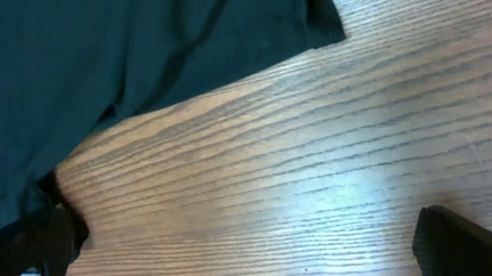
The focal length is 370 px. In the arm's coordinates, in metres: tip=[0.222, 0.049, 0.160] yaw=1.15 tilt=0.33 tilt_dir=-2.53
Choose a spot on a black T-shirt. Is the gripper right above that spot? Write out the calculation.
Black T-shirt: at (88, 0)
Spot straight below the gripper: (316, 78)
Gap right in the image ≈ -0.182 m
Gap up in the image ≈ 0.050 m
Image right, in the arm's axes = (cos(yaw), sin(yaw)) = (cos(1.15), sin(1.15)) = (0.408, 0.913)
Image up, in the arm's axes = (-sin(yaw), cos(yaw)) = (-0.913, 0.408)
Move = gap right × image right + gap up × image up = -0.182 × (0.408, 0.913) + 0.050 × (-0.913, 0.408) = (-0.120, -0.146) m
New position = tip + move = (0.222, 0.049) + (-0.120, -0.146) = (0.102, -0.097) m
Length of the move = √((-0.120)² + (-0.146)²) = 0.189 m
Lined up (within 0.02 m)? 0.189 ≥ 0.02, so no
